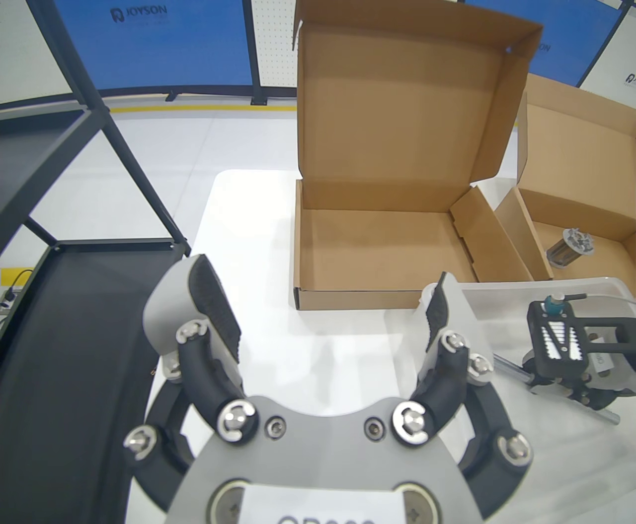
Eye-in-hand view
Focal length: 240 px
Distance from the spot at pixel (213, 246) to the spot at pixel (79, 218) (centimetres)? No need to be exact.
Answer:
About 143 centimetres
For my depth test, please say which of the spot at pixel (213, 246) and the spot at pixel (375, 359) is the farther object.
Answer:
The spot at pixel (213, 246)
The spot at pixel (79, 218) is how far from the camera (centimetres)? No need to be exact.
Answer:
About 124 centimetres
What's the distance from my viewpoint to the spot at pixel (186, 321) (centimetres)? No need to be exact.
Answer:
About 9 centimetres
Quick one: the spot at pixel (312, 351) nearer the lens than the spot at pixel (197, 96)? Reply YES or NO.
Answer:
YES
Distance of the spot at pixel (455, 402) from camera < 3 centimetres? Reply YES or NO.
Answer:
NO
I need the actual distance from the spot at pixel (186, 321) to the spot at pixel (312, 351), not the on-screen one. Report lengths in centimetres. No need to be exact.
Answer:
About 25 centimetres
